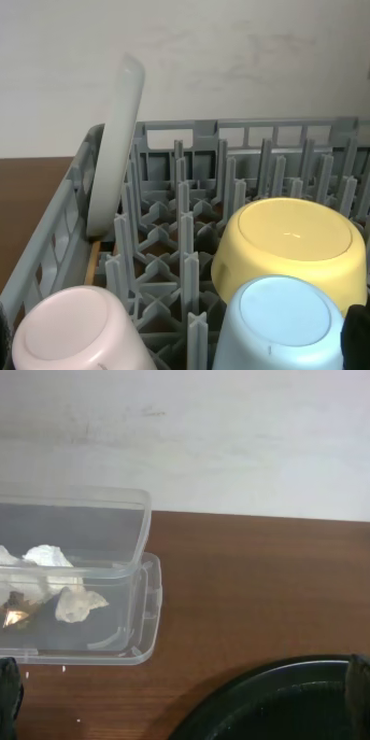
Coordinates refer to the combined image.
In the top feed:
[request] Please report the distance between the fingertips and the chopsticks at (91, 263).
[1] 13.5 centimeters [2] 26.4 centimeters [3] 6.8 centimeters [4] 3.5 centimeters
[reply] 2
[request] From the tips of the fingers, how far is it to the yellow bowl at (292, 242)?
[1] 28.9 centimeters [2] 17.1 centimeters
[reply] 2
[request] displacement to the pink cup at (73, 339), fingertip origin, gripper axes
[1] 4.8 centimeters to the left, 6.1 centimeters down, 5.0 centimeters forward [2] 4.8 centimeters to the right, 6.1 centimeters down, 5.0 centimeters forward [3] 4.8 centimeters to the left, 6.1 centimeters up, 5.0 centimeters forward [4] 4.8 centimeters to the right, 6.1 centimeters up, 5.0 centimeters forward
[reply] 1
